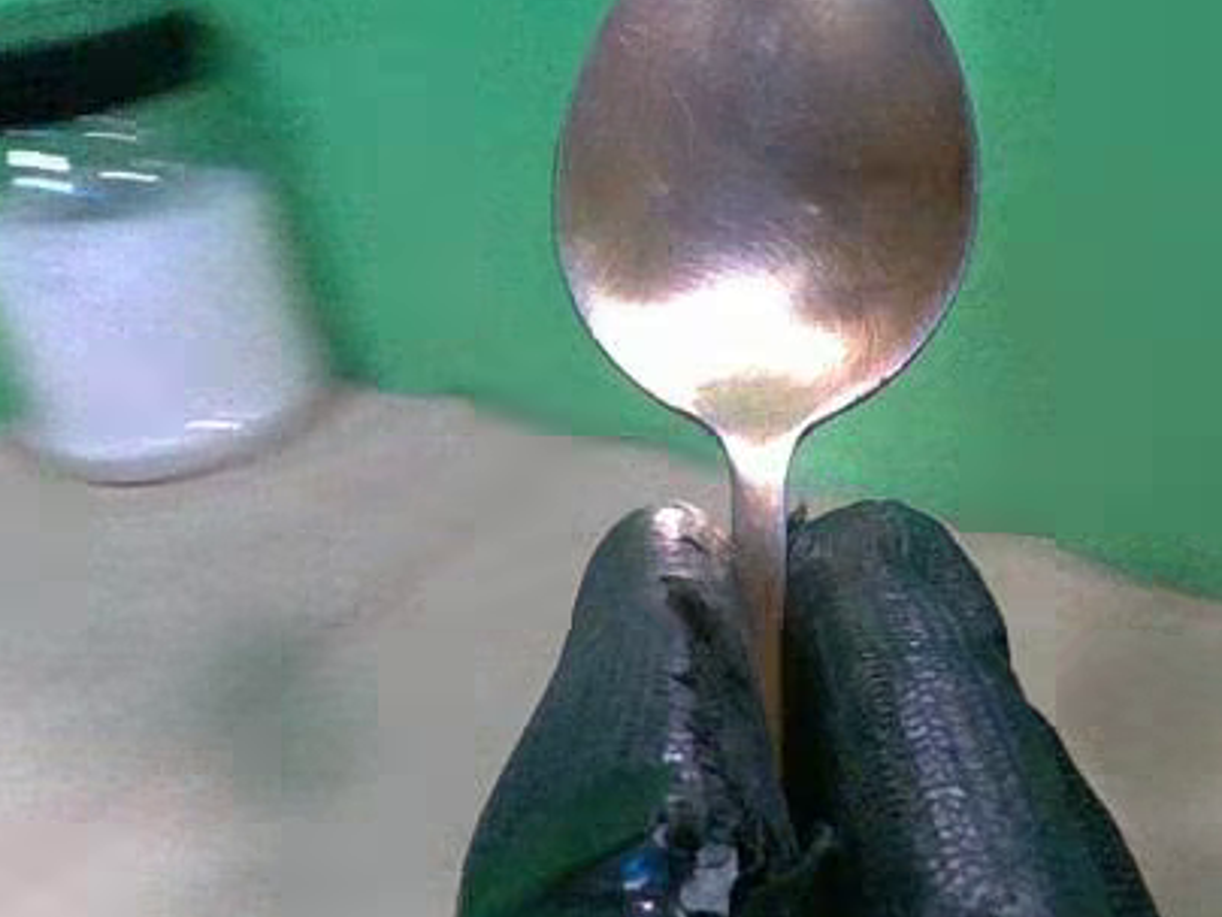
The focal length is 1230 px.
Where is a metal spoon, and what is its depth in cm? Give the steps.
Pixel: (763, 152)
Edge pixels: (557, 222), (912, 359)
Span in the image = sqrt((912 - 557)^2 + (359 - 222)^2) = 381 px
True span: about 3.7 cm
Depth = focal length * true span / span in the image = 1230 * 3.7 / 381 = 11.9 cm
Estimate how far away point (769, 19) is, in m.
0.113
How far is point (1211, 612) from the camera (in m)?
0.316
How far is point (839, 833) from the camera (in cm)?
6.7
